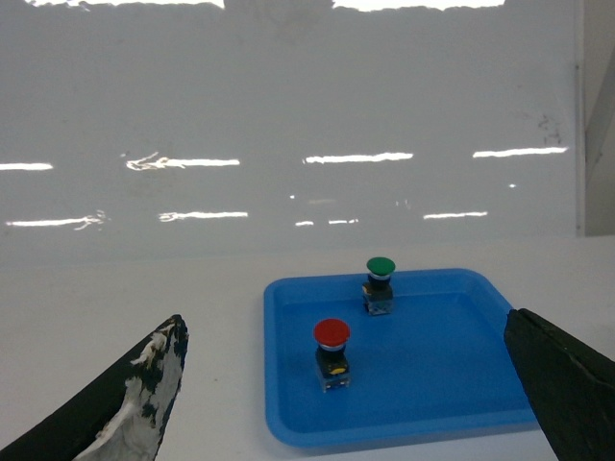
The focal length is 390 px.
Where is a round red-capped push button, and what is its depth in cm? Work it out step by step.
Position in the image: (332, 331)
Edge pixels: (313, 333), (350, 333)
Size in pixels = 350 − 313 = 37 px
True size ≈ 3.8 cm
Distance from the camera = focal length × true size / size in pixels = 390 × 3.8 / 37 = 40.1 cm
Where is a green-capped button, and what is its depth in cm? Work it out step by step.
Position in the image: (381, 266)
Edge pixels: (367, 266), (395, 266)
Size in pixels = 395 − 367 = 28 px
True size ≈ 3.8 cm
Distance from the camera = focal length × true size / size in pixels = 390 × 3.8 / 28 = 52.9 cm
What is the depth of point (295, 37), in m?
0.66
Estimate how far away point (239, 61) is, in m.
0.66
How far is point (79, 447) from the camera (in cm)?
6.1
